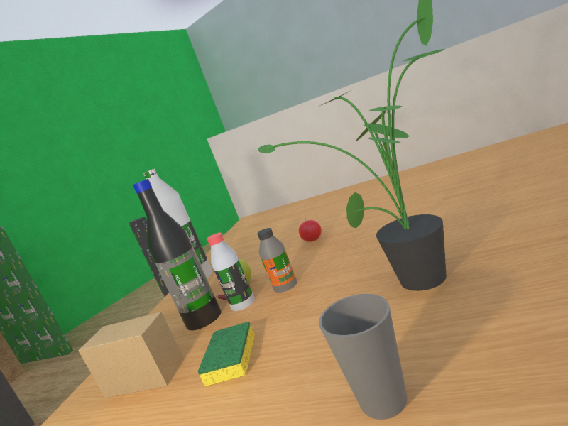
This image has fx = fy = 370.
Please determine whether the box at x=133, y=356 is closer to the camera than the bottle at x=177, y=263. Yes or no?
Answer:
yes
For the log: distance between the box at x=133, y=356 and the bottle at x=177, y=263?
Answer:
I get 17.8 cm.
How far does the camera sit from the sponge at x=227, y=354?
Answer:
Somewhere near 55.3 cm.
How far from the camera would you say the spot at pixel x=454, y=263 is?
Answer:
That's 62.6 cm.
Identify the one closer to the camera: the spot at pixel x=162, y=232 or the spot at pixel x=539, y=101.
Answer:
The spot at pixel x=162, y=232 is the nearer one.
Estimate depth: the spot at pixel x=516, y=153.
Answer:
I'd estimate 106.7 cm.
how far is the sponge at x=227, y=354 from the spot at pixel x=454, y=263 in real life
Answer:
Somewhere around 39.9 cm.
